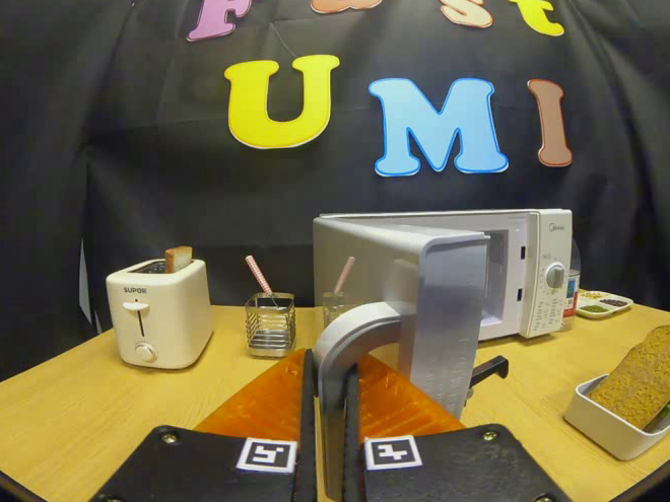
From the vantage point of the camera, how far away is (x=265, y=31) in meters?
0.759

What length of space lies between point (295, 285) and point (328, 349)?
2.271ft

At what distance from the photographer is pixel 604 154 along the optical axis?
72.7cm

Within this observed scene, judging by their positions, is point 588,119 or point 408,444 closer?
point 408,444

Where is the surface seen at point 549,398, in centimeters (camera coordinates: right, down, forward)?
(25.2, 20.7, 29.6)

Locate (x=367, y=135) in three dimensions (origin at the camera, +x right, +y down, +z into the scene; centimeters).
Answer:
(8.2, -32.1, 76.1)

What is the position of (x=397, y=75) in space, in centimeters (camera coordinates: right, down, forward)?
(16.7, -52.2, 74.5)

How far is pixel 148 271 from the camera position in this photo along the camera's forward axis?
0.509 m

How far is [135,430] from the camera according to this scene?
25.6 cm

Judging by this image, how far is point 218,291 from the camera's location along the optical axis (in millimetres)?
823

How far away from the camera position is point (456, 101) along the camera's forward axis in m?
0.737

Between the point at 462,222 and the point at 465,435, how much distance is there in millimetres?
420

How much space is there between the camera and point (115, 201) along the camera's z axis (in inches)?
31.10

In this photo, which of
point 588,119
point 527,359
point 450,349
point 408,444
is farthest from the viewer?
point 588,119

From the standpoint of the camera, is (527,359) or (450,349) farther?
(527,359)

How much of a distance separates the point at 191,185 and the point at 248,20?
62.3 centimetres

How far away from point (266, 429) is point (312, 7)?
3.713ft

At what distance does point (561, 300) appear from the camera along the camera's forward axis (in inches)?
17.43

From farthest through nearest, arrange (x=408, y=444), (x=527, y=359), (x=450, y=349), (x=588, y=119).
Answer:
(x=588, y=119)
(x=527, y=359)
(x=450, y=349)
(x=408, y=444)

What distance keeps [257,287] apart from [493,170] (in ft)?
2.261

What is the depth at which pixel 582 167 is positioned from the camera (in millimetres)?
750

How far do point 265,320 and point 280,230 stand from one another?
33.6 cm

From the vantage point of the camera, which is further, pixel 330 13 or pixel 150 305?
pixel 330 13
